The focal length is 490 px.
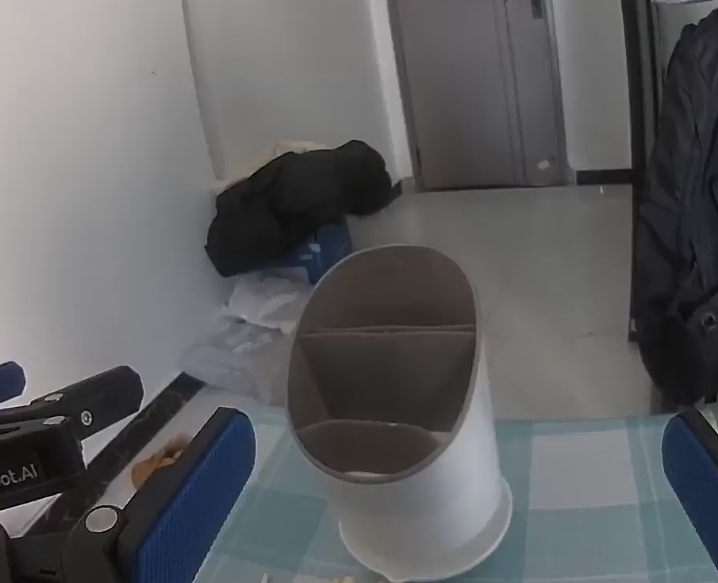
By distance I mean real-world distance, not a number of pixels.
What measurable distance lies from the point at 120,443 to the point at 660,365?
1.145 m

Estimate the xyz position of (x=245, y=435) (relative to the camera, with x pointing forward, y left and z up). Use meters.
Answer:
(0.109, 0.027, -0.033)

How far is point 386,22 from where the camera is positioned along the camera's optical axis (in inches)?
90.39

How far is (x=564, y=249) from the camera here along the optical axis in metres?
1.637

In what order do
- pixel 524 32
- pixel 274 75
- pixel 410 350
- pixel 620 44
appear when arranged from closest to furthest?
pixel 410 350, pixel 274 75, pixel 620 44, pixel 524 32

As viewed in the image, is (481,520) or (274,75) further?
(274,75)

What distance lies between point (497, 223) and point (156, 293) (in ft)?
4.594

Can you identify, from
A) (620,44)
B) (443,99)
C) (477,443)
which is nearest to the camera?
(477,443)

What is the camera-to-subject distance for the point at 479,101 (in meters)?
2.344

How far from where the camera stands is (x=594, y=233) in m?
1.707

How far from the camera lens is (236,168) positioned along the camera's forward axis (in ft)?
4.685

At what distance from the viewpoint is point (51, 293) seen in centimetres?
93.2

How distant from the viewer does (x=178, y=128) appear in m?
1.243

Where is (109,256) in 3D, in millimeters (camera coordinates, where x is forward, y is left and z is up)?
(1077, 610, 76)

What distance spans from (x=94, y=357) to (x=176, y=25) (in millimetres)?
896

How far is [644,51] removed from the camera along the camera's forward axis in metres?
0.746

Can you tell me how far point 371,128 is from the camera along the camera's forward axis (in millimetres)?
2362

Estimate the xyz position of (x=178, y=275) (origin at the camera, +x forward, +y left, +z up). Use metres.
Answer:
(1.273, 0.497, 0.038)

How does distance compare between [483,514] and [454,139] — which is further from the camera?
[454,139]

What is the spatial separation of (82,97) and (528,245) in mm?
1542

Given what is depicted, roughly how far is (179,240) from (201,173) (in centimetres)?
20.9

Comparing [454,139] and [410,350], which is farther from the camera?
[454,139]

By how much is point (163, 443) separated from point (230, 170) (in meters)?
0.824
